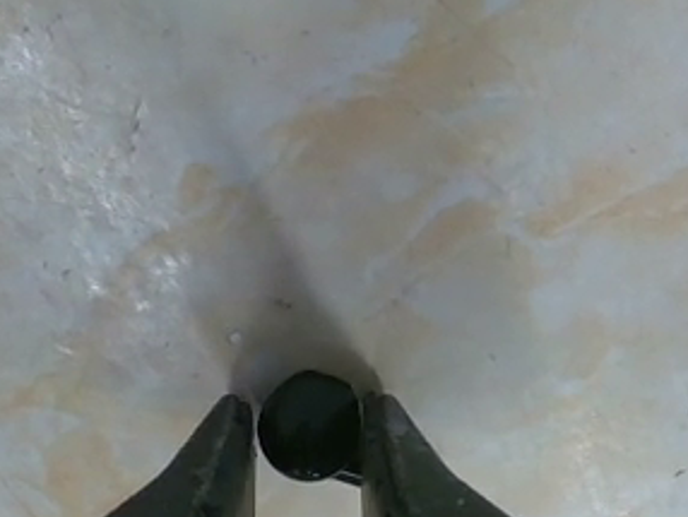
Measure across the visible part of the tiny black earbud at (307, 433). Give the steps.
Actual size ~ 1.7 cm
Opposite edges: (307, 371), (307, 482)
Size in pixels = 482 - 371 = 111 px
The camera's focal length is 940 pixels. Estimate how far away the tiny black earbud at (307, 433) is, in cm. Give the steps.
Depth = focal length * actual size / size in pixels = 940 * 1.7 / 111 = 14.4 cm
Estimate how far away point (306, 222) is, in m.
0.131
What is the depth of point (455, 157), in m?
0.125
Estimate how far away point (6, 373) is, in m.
0.148
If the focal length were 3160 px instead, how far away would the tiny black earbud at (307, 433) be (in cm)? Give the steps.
Depth = focal length * actual size / size in pixels = 3160 * 1.7 / 111 = 48.4 cm
